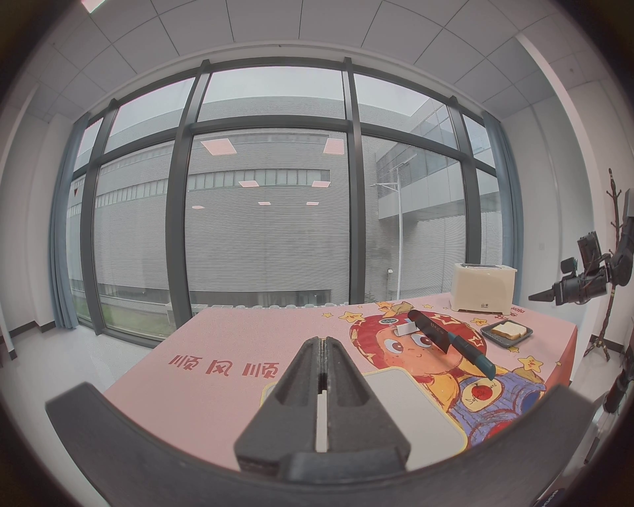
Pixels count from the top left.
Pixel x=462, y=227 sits 149.6 cm from the camera.
